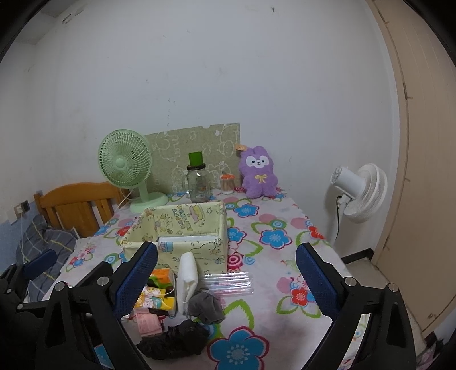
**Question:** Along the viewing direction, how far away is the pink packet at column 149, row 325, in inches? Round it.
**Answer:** 8 in.

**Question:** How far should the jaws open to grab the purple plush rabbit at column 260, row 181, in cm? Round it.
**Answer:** 12 cm.

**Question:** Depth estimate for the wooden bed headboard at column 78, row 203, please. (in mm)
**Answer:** 745 mm.

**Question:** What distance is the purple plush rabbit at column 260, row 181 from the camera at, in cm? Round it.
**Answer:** 63 cm.

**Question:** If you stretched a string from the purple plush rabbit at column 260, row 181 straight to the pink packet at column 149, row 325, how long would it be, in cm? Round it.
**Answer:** 55 cm.

